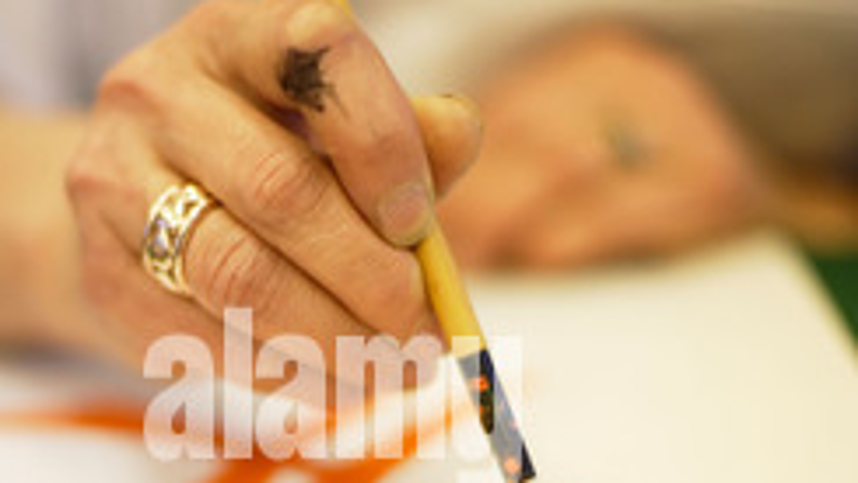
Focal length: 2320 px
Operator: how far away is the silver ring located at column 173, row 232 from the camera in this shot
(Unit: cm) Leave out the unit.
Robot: 45
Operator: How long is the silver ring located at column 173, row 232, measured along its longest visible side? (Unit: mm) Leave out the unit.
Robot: 21
